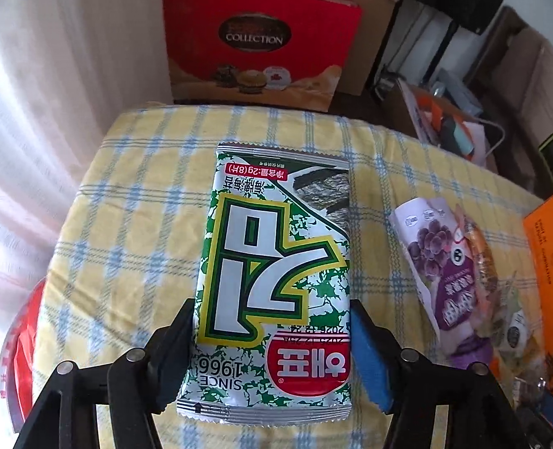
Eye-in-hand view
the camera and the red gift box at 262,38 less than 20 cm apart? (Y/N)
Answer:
N
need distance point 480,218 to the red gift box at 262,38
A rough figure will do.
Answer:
The distance is about 39 cm.
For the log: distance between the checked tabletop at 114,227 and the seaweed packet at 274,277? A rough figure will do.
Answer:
approx 11 cm
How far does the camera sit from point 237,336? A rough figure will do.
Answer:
Maybe 10 cm.
